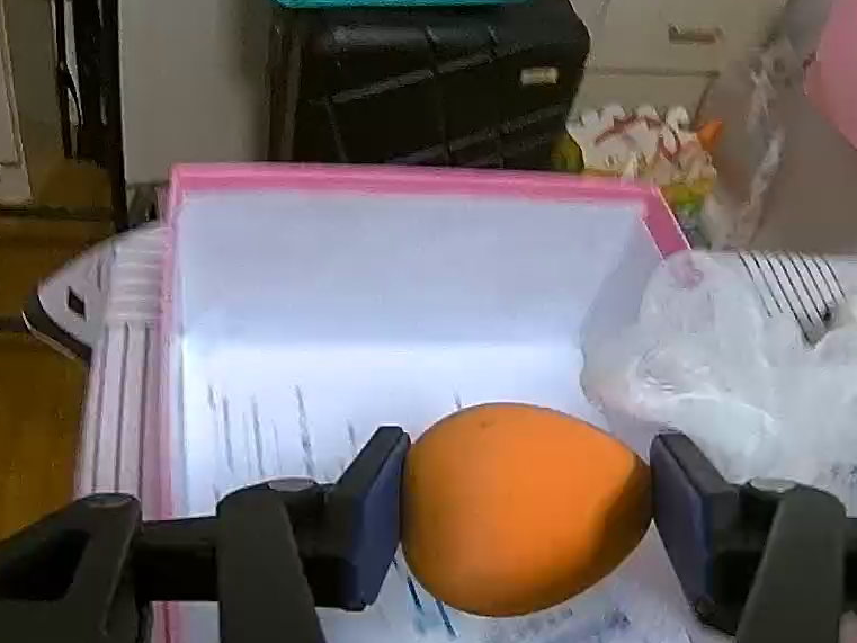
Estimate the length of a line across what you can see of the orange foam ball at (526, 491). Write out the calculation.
True size: about 3.5 cm
Opposite edges: (526, 404), (526, 615)
Apparent size = 615 - 404 = 211 px
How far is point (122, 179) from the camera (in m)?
0.885
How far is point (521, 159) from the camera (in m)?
1.021
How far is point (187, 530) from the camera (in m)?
0.093
